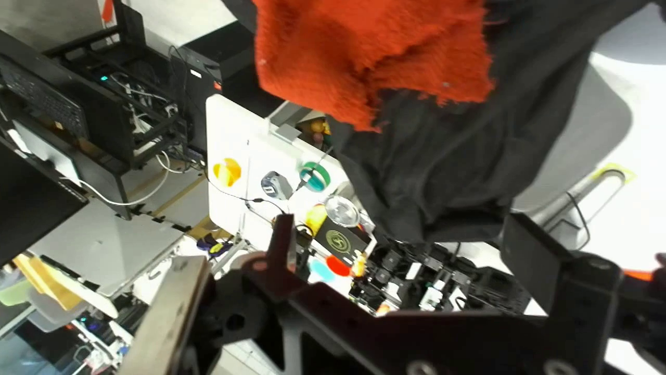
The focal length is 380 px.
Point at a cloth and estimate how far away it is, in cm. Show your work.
Pixel: (343, 48)
Opposite edges: (256, 65), (489, 65)
Size in pixels = 489 - 256 = 233 px
True size ≈ 15.4 cm
Distance from the camera = focal length · true size / size in pixels = 380 · 15.4 / 233 = 25.1 cm
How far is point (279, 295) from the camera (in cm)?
9.7
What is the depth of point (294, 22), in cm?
25.4
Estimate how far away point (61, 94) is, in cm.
135.6
